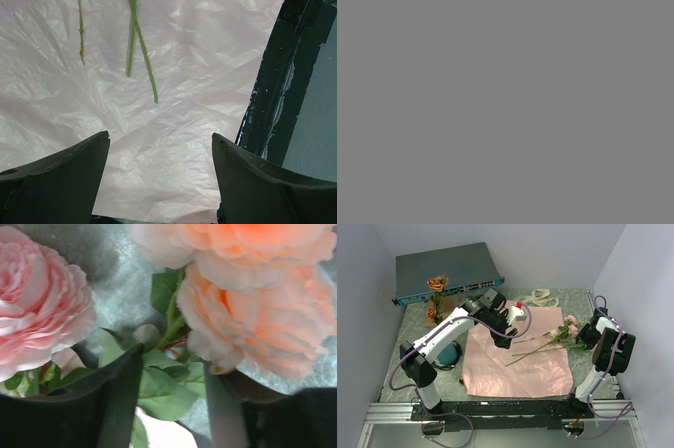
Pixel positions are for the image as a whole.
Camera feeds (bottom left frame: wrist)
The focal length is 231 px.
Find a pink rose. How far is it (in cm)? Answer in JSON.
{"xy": [10, 299], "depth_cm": 9.6}
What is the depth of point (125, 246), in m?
0.124
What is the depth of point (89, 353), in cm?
17.8
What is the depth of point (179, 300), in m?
0.092
